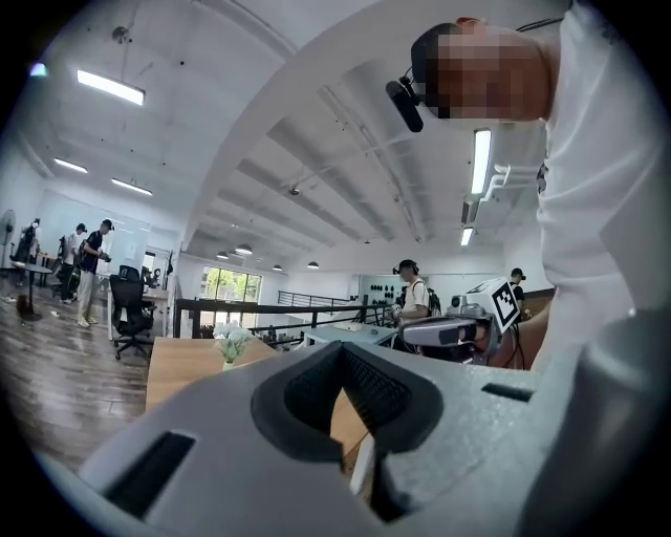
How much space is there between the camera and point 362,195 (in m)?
3.780

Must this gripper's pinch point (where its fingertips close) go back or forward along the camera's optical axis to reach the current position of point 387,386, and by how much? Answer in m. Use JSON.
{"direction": "back", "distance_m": 0.048}

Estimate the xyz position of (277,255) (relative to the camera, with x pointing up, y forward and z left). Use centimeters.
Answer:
(38.6, 666.0, 264.6)

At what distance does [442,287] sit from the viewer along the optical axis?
4.713m

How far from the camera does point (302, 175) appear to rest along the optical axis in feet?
10.829

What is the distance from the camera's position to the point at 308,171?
10.326 ft

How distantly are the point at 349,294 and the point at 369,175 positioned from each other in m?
4.292

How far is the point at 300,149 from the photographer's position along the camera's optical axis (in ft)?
8.055

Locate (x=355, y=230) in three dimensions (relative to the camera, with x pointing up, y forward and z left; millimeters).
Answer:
(1315, 6010, -696)

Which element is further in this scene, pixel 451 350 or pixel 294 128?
pixel 294 128

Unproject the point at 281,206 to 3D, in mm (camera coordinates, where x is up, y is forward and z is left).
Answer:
(1790, 4563, 1733)

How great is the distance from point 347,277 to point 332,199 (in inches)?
123.81

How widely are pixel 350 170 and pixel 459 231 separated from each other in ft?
12.847

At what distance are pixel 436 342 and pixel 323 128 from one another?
9.710ft

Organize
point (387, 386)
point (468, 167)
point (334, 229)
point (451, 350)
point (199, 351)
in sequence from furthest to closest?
1. point (334, 229)
2. point (468, 167)
3. point (199, 351)
4. point (451, 350)
5. point (387, 386)

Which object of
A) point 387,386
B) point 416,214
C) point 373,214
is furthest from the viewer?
point 373,214

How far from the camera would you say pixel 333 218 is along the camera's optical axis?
17.301 feet

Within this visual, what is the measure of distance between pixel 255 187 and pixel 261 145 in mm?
1457

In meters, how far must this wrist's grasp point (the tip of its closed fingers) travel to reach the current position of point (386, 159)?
2.919

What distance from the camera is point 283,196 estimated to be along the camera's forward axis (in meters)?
3.860

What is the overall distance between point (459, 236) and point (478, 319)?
5967 millimetres

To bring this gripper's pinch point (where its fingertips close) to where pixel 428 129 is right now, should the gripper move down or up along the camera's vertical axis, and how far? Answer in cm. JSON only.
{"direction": "up", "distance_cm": 193.9}

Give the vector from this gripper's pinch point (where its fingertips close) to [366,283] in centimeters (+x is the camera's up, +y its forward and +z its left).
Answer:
(-75.9, 638.0, -117.8)

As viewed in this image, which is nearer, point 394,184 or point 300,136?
point 300,136

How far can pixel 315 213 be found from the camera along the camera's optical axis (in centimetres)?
464.7

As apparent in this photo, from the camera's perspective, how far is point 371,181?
321.4 centimetres

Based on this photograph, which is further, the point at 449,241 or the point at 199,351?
the point at 449,241
